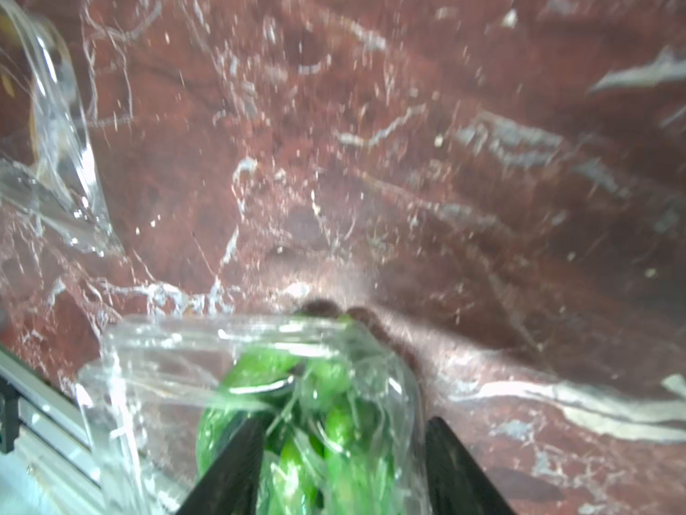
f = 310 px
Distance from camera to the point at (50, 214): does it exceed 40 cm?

No

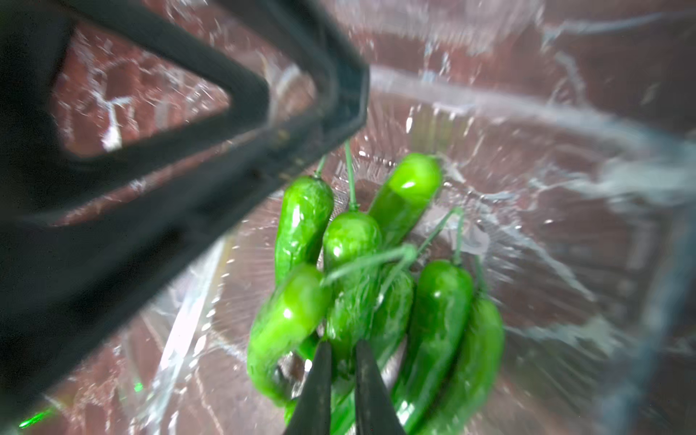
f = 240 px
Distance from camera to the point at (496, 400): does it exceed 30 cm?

No

